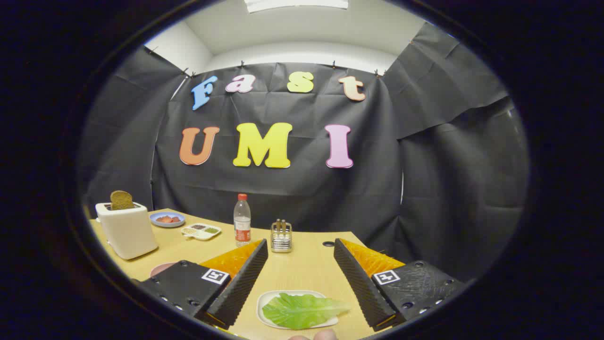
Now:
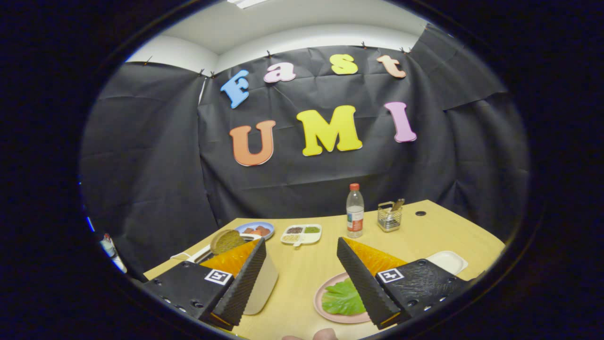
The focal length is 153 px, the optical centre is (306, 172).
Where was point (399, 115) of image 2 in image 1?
[339, 139]
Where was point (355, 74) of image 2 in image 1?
[308, 93]
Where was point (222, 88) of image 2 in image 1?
[193, 89]
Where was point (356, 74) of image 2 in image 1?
[309, 93]
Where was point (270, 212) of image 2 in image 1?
[194, 209]
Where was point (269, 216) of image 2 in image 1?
[192, 212]
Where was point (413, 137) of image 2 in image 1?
[349, 164]
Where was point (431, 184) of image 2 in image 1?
[365, 217]
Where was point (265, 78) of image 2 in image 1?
[227, 87]
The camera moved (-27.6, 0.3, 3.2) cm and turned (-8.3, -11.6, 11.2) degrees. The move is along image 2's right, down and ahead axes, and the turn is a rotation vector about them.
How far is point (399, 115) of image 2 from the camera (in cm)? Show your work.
In image 1: (339, 139)
Lens distortion: too large to triangulate
Depth ≈ 77.3 cm
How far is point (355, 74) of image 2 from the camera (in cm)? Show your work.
In image 1: (308, 93)
Lens distortion: too large to triangulate
Depth ≈ 78.4 cm
